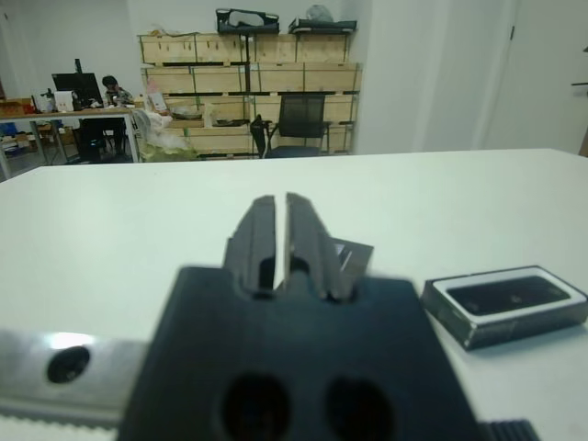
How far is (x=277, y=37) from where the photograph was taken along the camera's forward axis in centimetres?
252.0

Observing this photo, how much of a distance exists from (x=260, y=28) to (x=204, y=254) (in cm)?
281.3

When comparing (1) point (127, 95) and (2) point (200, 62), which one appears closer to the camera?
(2) point (200, 62)

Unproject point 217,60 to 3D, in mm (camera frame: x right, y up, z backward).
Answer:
(-566, 1513, -2530)

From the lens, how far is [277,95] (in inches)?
99.42

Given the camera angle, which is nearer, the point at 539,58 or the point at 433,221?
the point at 433,221

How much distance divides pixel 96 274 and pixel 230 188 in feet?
0.870

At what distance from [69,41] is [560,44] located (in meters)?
4.543

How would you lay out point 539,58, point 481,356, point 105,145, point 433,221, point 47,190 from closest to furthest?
point 481,356 → point 433,221 → point 47,190 → point 539,58 → point 105,145

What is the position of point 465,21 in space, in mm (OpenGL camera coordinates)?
(1420, 1520, -2008)

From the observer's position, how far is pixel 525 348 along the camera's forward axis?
17.7cm

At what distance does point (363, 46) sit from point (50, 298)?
276.2 cm

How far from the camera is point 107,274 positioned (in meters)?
0.262

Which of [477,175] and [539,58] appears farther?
[539,58]

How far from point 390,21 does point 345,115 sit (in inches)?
30.46

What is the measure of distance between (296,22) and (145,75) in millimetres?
1466

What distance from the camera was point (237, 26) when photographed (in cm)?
244.5

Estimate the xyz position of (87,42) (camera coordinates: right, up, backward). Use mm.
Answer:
(-2210, 2087, -3099)

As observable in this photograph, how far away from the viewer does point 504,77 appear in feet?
6.661

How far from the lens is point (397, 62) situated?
7.329 ft

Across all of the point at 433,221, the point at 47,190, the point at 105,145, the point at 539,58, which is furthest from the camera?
the point at 105,145

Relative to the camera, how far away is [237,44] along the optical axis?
2.501m

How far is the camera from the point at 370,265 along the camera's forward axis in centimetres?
26.7
